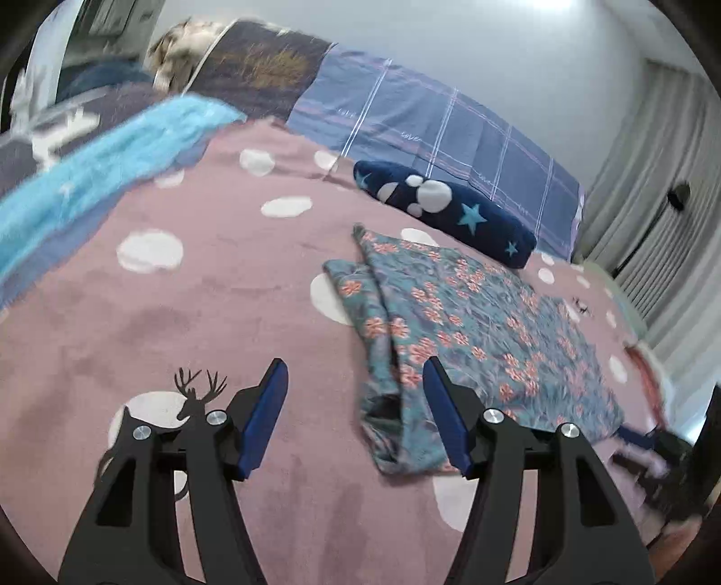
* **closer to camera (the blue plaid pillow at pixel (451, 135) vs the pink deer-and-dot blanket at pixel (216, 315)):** The pink deer-and-dot blanket
